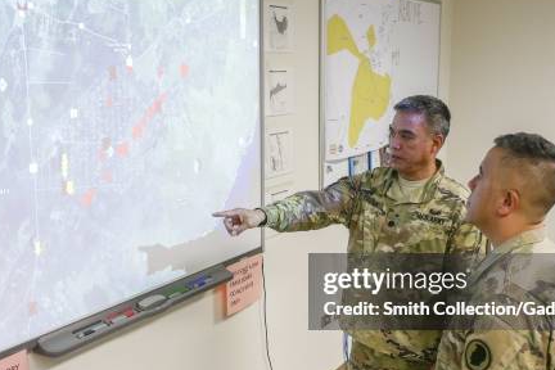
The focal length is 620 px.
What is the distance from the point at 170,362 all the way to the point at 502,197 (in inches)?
49.5

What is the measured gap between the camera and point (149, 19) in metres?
1.84

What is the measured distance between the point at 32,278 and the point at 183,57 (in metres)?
0.84

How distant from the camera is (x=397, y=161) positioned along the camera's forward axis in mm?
2016

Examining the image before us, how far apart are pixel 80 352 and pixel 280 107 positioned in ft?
4.26

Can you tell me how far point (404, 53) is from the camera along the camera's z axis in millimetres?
3598

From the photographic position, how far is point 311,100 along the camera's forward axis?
2.82m

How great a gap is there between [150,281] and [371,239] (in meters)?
0.73

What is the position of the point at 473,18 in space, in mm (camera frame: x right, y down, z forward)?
(1312, -1116, 4306)

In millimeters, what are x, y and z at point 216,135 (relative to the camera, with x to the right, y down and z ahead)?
(-214, -172, 2163)

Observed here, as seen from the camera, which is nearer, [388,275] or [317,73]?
[388,275]

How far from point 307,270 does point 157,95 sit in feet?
4.36

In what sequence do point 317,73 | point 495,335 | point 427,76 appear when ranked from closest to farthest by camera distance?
point 495,335
point 317,73
point 427,76

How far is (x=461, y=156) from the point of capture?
4500mm

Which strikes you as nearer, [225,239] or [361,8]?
[225,239]

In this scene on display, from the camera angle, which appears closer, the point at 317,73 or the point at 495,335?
the point at 495,335

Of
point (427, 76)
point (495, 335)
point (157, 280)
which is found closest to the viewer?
point (495, 335)

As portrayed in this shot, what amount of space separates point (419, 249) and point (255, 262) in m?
0.74

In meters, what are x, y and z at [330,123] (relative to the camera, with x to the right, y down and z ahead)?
(0.25, -0.29, 2.95)

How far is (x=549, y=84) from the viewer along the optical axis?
414 cm

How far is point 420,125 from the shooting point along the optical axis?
1.98 m

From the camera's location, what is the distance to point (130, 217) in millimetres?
1835

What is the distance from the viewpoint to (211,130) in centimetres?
214
